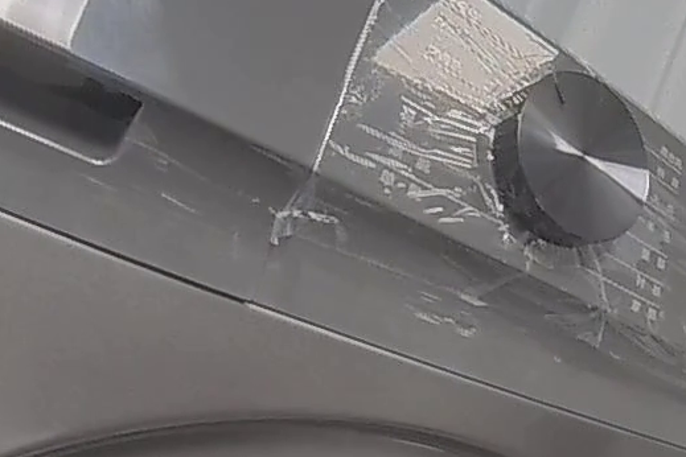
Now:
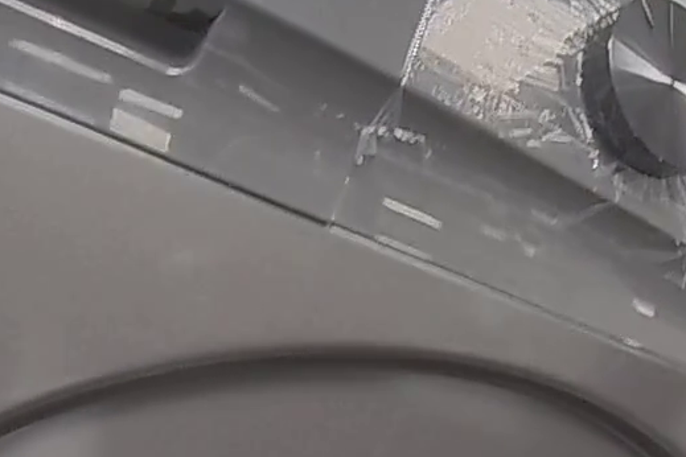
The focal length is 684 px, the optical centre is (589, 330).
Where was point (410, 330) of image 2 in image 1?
[328, 397]
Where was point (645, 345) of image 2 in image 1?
[562, 403]
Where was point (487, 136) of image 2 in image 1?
[398, 217]
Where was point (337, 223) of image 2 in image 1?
[256, 301]
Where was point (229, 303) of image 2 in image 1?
[156, 375]
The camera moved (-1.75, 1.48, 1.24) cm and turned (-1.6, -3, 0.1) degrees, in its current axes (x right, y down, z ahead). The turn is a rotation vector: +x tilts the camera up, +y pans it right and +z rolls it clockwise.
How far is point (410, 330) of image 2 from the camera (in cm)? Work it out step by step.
Match in image 1: (328, 397)
Lens distortion: too large to triangulate
Estimated depth ≈ 19.3 cm
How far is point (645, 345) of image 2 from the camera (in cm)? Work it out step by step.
Match in image 1: (562, 403)
Lens distortion: small
Without the rotation = (562, 403) rotated by (1.6, 3, -0.1) degrees = (598, 384)
Disparity in x = 598 − 645 = -47 px
Pixels from centre = 598 − 589 = 9 px
Depth = (focal length × move right − pixels from centre × move ahead) / disparity = (684 × (-1.75) − 9 × 1.24) / (-47) = (-1197 − 11.16) / (-47) = -1208.16 / (-47) = 25.7 cm
